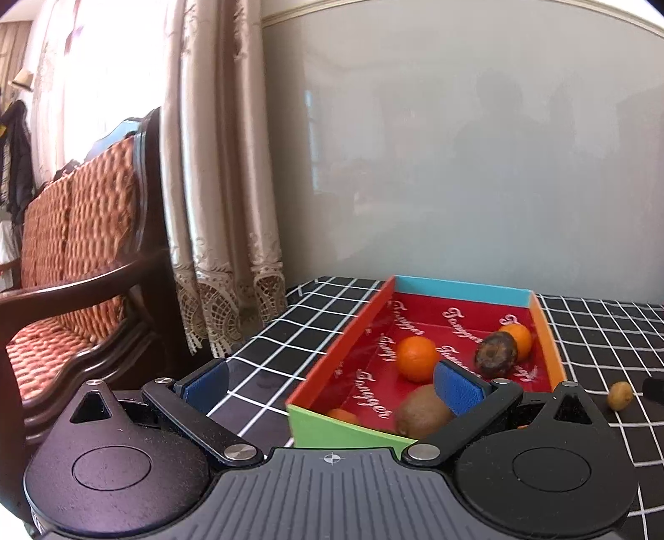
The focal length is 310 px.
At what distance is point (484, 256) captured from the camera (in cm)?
48.5

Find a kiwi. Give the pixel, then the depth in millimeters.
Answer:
(423, 412), 170 millimeters

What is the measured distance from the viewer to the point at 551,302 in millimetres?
389

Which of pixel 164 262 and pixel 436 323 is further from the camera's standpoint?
pixel 164 262

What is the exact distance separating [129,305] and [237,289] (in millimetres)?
266

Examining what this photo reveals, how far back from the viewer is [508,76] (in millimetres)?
379

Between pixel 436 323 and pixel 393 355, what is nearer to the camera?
pixel 393 355

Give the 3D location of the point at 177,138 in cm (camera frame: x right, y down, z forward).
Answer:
(-26.8, -23.1, 46.2)

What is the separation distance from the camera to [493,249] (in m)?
0.476

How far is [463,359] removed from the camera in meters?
0.285

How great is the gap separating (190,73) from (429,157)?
1.419 ft

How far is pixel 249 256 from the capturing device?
568 millimetres

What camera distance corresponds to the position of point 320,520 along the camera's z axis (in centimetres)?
4.0

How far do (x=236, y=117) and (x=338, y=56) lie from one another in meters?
0.218

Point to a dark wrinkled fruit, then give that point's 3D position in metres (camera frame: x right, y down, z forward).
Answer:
(496, 354), at (0.146, 0.073, 0.242)

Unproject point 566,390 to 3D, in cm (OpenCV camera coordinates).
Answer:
(7.7, 3.8, 7.5)

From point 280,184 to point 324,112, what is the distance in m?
0.170

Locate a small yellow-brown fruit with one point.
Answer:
[620,395]

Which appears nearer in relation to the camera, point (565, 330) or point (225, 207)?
point (565, 330)

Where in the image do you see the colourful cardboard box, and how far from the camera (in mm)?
(345, 341), 242 mm

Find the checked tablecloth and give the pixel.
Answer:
(605, 332)

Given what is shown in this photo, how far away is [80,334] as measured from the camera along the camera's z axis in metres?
0.698
